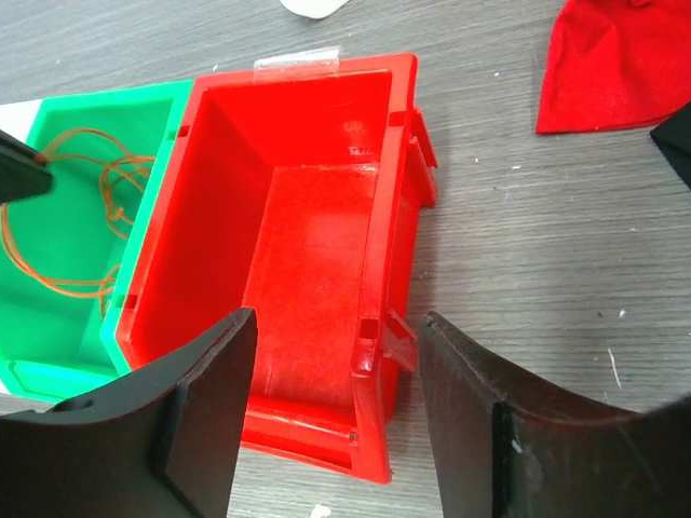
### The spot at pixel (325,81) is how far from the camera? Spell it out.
Twenty-two centimetres.

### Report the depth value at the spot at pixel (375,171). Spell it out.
Twenty-eight centimetres.

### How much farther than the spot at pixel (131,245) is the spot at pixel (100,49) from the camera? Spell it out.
Twenty-one centimetres.

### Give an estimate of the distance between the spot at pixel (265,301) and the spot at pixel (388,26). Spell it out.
Twenty centimetres.

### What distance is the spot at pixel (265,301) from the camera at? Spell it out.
Twenty-seven centimetres.

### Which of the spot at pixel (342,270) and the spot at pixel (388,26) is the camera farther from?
The spot at pixel (388,26).

